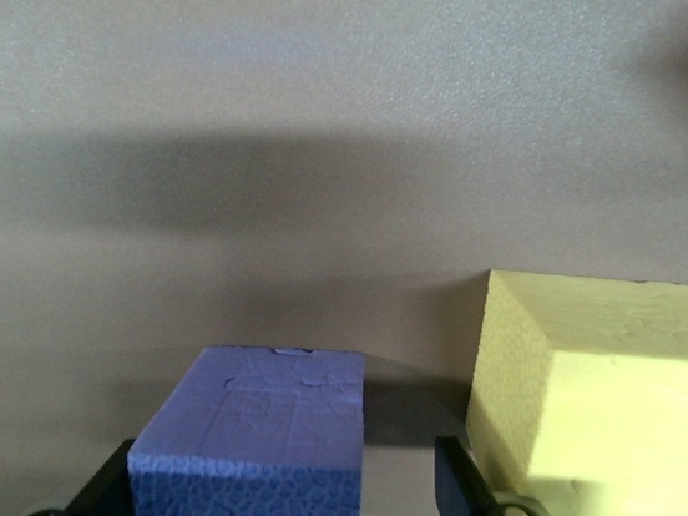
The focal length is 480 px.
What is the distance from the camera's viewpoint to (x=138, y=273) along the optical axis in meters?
0.163

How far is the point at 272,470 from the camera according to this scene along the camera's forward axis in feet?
0.359

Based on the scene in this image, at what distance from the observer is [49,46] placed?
0.476 ft

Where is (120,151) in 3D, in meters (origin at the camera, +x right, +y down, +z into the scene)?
(-0.072, -0.034, 0.153)

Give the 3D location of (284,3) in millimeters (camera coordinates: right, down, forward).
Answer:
(-17, -73, 139)

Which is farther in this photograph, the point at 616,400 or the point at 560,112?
the point at 560,112

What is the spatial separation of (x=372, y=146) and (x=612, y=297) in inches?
3.20

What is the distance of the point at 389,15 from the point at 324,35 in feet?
0.063

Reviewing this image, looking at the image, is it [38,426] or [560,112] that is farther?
[38,426]

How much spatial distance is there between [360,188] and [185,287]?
69mm

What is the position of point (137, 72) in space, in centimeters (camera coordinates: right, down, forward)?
(-6.3, -5.7, 14.6)

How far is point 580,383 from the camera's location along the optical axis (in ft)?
0.328

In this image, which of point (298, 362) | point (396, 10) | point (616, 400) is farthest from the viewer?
point (298, 362)

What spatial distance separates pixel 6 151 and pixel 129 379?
0.291 ft

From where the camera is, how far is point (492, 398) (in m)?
0.139

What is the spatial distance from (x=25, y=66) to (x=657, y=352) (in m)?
0.189

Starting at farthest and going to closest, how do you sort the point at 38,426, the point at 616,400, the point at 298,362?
the point at 38,426 → the point at 298,362 → the point at 616,400

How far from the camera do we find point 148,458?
111mm

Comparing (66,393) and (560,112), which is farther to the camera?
(66,393)

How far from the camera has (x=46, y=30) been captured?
0.472ft

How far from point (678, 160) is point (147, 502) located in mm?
173

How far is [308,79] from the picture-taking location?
144 mm

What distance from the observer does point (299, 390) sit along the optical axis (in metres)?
0.142
